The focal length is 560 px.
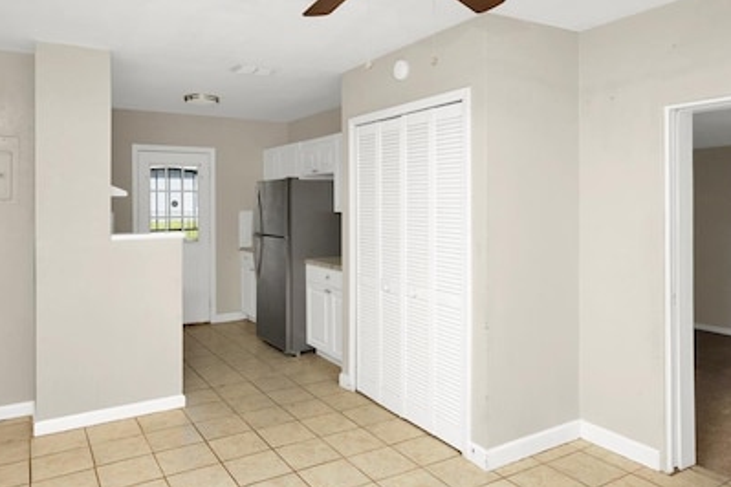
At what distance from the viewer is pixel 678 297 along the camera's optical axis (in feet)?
9.99

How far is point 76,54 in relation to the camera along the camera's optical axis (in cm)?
342

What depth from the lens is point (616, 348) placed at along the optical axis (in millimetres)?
3274

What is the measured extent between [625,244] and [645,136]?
597mm

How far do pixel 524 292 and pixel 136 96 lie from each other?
155 inches

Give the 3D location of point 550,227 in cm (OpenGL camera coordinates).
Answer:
(106, 10, -327)

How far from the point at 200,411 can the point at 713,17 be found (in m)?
3.78

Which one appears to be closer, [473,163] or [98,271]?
[473,163]

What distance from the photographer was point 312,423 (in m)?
3.68

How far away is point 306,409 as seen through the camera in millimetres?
3925

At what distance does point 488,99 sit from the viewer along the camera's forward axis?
2964mm

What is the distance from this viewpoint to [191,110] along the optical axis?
19.7 ft

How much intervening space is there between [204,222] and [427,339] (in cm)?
374

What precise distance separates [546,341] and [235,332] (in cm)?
370

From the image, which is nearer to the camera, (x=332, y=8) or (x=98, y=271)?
(x=332, y=8)

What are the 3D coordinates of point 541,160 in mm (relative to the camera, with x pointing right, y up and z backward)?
(992, 481, -3198)

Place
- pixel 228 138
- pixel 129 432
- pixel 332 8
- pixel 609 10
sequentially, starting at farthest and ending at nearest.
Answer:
pixel 228 138 > pixel 129 432 > pixel 609 10 > pixel 332 8

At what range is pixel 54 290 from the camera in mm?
3480

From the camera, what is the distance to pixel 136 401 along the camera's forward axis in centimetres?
381

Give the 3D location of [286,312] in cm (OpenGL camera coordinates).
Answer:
(-73, -61, -518)

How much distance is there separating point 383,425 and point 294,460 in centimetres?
70

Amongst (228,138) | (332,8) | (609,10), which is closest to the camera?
(332,8)
